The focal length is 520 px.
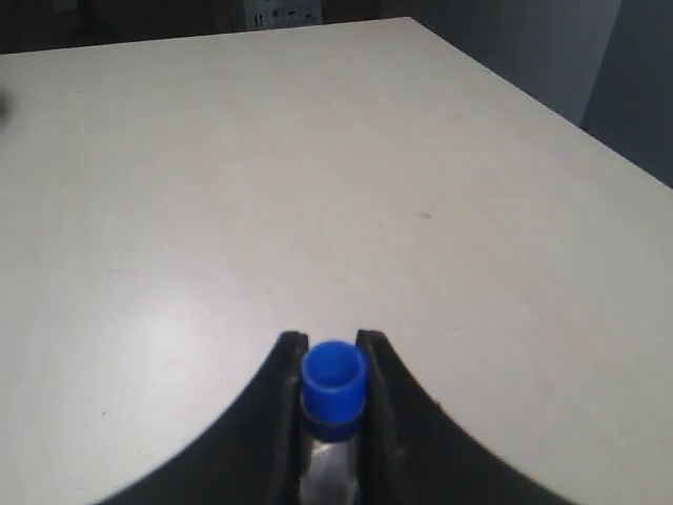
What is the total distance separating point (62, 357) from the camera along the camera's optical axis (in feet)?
0.861

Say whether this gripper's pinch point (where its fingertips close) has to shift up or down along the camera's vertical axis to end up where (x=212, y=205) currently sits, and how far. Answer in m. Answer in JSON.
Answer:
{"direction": "up", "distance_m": 0.050}

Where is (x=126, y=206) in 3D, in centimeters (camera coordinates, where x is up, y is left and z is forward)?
(1.7, 14.5, 36.2)

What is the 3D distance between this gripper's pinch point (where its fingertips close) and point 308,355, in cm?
2.2

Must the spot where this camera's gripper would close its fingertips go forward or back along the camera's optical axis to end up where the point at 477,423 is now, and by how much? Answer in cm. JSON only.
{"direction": "forward", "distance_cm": 12.1}

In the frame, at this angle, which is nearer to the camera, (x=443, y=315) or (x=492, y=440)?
(x=492, y=440)

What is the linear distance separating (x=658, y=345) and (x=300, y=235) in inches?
8.48

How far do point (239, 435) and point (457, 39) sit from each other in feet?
4.130

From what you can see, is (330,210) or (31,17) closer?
(330,210)

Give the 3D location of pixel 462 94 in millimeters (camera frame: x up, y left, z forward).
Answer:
(139, -129, 531)

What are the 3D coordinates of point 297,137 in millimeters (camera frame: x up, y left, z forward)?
(81, 33, 449)

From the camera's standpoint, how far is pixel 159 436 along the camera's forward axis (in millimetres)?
231

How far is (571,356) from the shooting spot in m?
0.274

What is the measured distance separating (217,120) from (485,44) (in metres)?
0.826

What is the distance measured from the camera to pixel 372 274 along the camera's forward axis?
0.317 m

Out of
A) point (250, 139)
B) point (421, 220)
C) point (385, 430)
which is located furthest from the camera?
point (250, 139)

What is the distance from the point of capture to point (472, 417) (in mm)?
244

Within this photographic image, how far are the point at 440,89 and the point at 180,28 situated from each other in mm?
1276

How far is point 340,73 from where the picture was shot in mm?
562

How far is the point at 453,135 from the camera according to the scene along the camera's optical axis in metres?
0.461

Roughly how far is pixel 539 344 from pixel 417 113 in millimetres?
276

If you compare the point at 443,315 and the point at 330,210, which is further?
the point at 330,210

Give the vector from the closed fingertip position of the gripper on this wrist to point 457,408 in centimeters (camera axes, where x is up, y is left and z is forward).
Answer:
(-5.2, -5.9, 12.7)

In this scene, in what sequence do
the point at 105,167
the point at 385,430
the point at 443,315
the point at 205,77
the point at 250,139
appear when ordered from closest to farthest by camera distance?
the point at 385,430, the point at 443,315, the point at 105,167, the point at 250,139, the point at 205,77

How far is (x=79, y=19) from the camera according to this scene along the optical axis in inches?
56.43

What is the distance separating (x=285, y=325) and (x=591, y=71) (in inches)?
30.81

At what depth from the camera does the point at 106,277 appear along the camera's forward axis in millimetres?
307
